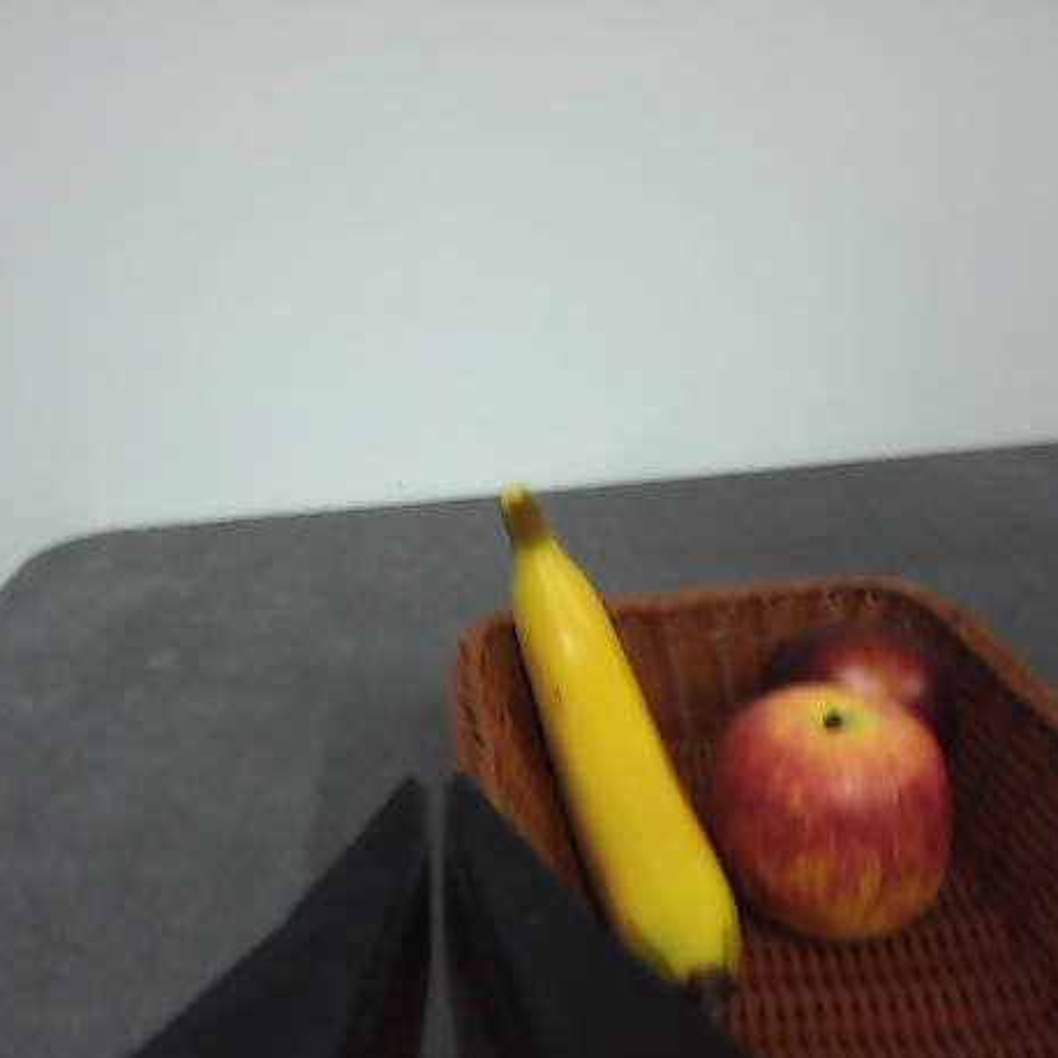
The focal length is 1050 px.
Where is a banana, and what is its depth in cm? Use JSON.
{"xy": [615, 742], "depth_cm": 34.9}
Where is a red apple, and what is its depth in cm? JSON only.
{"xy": [828, 805], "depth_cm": 29.7}
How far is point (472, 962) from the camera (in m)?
0.10
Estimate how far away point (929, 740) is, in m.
0.31
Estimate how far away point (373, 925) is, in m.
0.09
